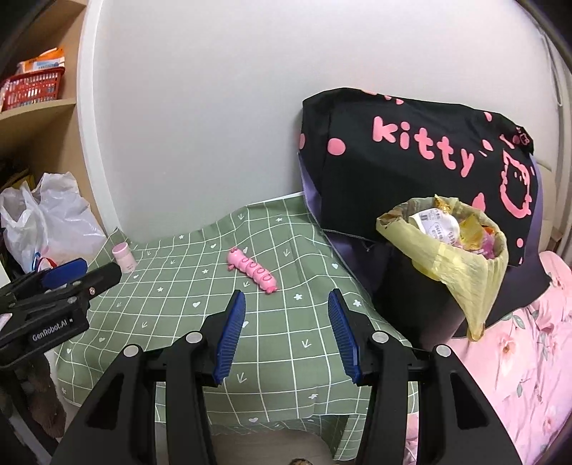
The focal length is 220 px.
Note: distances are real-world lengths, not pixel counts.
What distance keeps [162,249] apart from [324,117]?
0.53 m

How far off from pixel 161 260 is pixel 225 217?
0.20m

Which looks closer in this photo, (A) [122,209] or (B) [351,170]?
(B) [351,170]

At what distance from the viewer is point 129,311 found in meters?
0.36

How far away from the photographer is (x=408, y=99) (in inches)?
16.64

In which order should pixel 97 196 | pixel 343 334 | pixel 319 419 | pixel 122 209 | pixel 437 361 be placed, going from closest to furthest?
pixel 437 361, pixel 343 334, pixel 319 419, pixel 97 196, pixel 122 209

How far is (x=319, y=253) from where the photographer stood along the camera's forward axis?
1.392ft

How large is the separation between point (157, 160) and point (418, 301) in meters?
0.66

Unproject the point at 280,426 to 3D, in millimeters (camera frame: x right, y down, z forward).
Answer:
(-13, 480, 421)

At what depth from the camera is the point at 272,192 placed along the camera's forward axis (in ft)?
1.78

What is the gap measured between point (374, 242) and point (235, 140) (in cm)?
38.9

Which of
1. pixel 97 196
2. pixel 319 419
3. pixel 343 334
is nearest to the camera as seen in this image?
pixel 343 334

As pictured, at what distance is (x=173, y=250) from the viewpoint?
0.54 metres

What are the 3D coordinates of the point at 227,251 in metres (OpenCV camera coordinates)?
(-0.140, 0.027, 0.519)

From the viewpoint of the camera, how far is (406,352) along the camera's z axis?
0.212 ft

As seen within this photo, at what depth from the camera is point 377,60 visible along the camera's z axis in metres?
0.38

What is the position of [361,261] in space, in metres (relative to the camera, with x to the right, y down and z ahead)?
(0.168, 0.046, 0.469)

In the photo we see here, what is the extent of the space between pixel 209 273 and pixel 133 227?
0.32 metres

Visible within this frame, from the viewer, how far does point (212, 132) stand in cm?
45.7

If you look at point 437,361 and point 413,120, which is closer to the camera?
point 437,361

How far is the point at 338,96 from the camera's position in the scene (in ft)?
1.29

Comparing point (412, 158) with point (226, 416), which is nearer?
point (226, 416)

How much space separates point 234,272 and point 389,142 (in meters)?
0.42
